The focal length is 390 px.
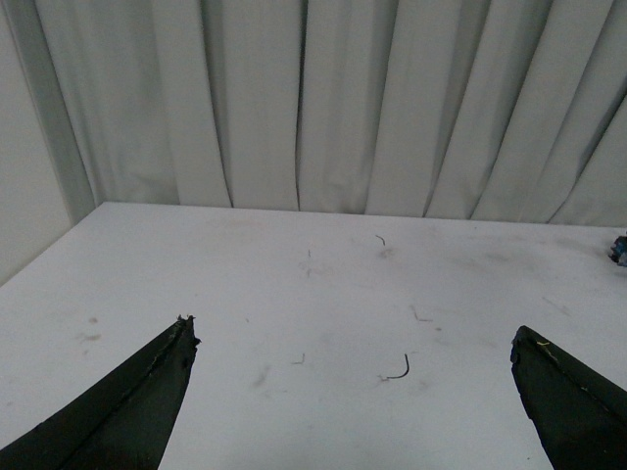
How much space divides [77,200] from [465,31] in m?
0.640

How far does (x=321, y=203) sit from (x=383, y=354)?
0.332 m

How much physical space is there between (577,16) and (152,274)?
0.644 metres

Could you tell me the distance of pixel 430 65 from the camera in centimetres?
52.9

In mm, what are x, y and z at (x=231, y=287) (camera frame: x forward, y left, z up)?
(514, 107, -61)

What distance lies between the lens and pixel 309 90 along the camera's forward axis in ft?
1.826

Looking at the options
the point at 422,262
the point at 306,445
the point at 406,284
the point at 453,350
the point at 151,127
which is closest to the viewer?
the point at 306,445

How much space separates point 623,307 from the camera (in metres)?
0.509

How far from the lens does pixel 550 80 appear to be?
0.531 meters

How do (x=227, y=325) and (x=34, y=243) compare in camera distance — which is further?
(x=34, y=243)

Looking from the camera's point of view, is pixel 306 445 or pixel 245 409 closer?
pixel 306 445

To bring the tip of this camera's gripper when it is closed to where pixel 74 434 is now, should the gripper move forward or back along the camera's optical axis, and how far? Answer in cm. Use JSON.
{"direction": "back", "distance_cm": 3.9}

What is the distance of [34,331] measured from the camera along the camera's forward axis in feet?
1.419

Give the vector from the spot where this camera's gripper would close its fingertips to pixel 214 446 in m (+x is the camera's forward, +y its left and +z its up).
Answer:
(0.224, 0.092, -0.151)

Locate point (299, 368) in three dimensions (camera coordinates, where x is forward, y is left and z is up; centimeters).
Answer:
(40.0, 1.4, -13.1)

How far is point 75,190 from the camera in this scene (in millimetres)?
631

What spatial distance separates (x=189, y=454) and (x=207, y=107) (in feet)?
1.501

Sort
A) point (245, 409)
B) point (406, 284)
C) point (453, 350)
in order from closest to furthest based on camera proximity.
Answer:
point (245, 409), point (453, 350), point (406, 284)

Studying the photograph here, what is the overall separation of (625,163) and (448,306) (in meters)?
0.401

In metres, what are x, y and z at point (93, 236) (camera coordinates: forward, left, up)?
(0.611, 0.345, 0.006)

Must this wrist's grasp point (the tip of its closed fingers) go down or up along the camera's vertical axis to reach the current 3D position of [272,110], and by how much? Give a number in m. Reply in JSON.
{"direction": "up", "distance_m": 0.214}

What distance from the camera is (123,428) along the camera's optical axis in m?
0.070

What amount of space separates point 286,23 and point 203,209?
338 mm

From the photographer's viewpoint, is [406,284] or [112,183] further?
[112,183]

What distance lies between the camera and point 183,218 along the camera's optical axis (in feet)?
2.190

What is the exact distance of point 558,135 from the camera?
58.6cm

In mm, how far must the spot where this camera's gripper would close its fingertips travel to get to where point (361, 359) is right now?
332
